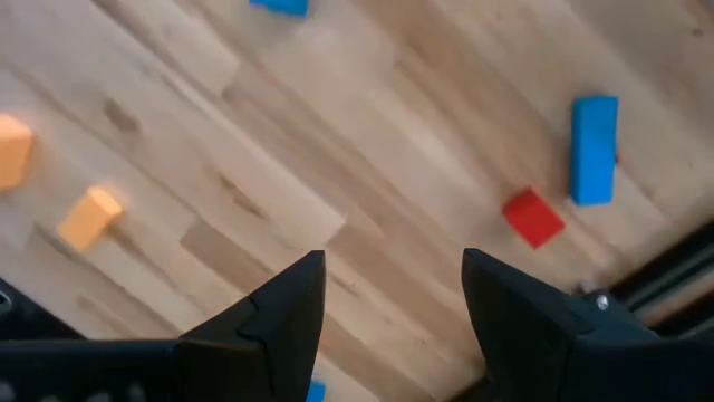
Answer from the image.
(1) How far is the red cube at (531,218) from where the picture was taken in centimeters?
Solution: 27.6 cm
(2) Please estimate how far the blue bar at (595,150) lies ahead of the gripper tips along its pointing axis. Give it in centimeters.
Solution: 16.0 cm
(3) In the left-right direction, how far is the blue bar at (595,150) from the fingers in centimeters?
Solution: 15.6 cm to the right
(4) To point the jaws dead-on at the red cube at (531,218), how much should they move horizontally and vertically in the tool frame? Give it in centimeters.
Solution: 11.8 cm to the right and 5.2 cm down
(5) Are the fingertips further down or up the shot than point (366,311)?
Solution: up
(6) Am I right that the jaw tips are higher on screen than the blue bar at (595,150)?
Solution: no
